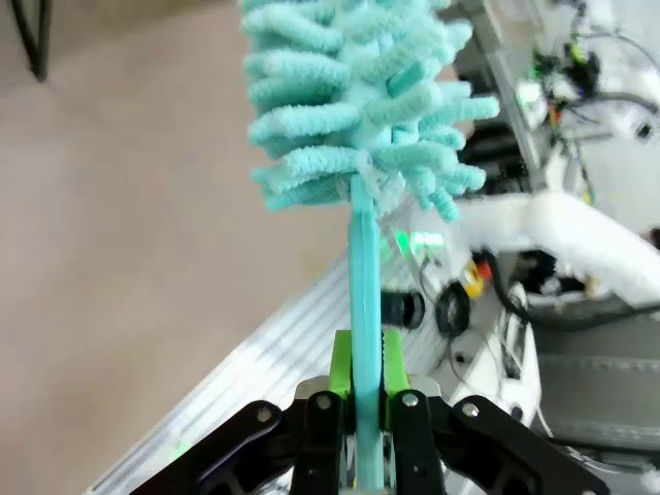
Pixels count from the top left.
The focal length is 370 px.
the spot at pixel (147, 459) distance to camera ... 452 millimetres
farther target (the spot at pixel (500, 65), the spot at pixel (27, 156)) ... the spot at pixel (500, 65)
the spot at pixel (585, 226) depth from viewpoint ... 547 millimetres
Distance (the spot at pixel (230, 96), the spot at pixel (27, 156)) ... 249 millimetres
